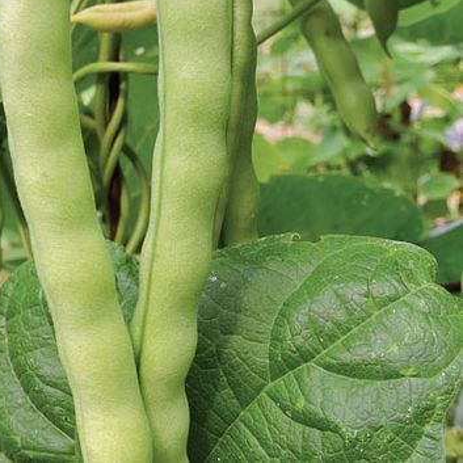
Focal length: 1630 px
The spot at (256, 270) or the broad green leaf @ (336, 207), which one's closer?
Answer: The spot at (256, 270)
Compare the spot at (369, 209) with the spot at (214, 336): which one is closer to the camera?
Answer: The spot at (214, 336)
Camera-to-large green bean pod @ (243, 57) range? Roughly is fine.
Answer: 0.51 m
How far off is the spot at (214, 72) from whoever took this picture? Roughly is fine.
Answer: 0.47 m
